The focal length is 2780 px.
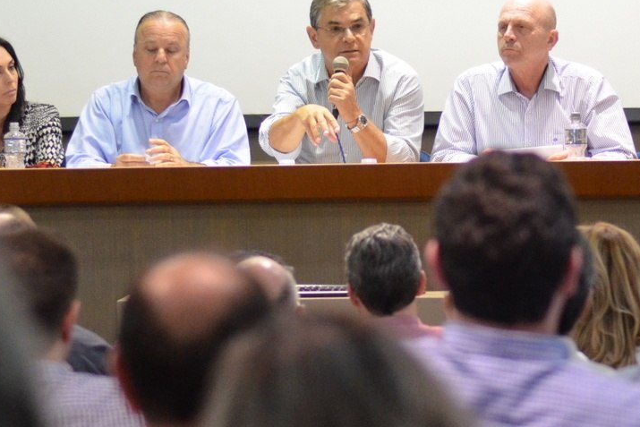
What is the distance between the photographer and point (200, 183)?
899 centimetres

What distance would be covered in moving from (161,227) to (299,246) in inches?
18.0

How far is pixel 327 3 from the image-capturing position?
35.6 feet

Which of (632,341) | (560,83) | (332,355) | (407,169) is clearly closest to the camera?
(332,355)

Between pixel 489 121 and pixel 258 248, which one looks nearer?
pixel 258 248

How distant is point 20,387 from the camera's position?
949 mm

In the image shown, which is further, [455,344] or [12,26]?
[12,26]

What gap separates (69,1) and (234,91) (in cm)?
89

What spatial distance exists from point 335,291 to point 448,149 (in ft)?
11.2

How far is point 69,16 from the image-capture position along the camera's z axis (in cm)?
1321

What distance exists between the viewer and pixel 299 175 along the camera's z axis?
29.1 ft

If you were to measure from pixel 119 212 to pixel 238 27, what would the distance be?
4.30 metres

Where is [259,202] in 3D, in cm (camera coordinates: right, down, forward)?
(-20, -3, 899)

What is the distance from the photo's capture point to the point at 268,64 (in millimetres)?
13201

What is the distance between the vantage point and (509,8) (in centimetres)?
1104

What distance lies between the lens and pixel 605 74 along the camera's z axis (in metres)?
13.0

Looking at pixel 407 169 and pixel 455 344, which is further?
pixel 407 169

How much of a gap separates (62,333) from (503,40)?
6575 mm

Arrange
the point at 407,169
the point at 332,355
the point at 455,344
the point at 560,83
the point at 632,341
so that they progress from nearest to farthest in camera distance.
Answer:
the point at 332,355 < the point at 455,344 < the point at 632,341 < the point at 407,169 < the point at 560,83

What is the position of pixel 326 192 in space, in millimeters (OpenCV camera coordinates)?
(20, -69, 8899)

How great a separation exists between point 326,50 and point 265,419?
869cm

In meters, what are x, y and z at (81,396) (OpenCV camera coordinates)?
(-0.36, 0.28, 4.26)

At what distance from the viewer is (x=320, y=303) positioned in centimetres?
740
